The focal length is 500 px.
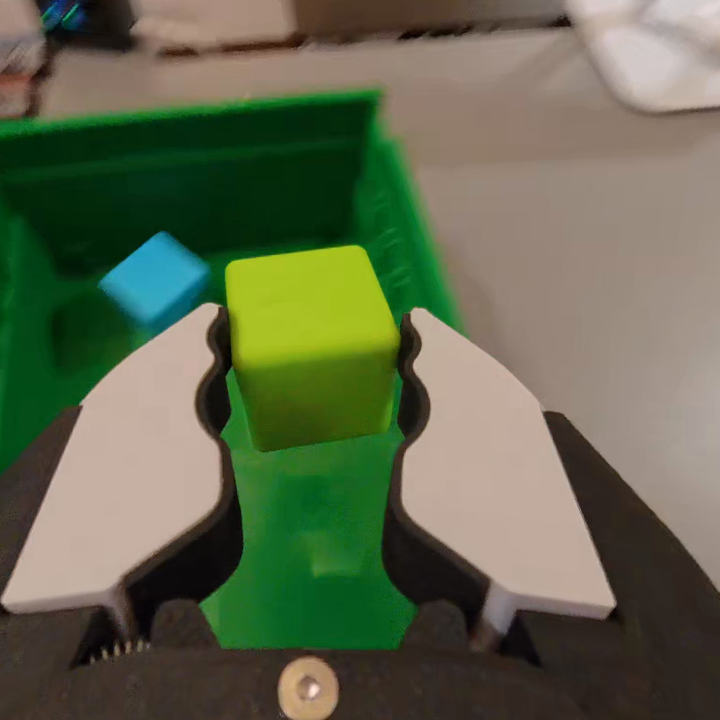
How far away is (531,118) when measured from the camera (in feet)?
1.329

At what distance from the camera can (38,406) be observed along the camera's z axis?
25.2 centimetres

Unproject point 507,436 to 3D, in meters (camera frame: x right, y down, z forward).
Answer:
(0.025, 0.013, 0.089)

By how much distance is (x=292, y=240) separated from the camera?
12.90 inches

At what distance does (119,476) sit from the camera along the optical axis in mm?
76

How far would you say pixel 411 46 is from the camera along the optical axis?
1.422 feet

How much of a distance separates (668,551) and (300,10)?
512mm

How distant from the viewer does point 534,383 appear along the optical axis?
30.8 centimetres

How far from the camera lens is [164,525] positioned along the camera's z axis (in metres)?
0.069

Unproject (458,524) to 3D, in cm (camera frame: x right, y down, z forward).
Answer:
(1.3, 2.3, 7.3)

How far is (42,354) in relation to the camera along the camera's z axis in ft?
0.869

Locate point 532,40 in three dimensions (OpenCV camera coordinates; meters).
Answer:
(0.148, -0.280, 0.448)

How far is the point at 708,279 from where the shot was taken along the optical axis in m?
0.351
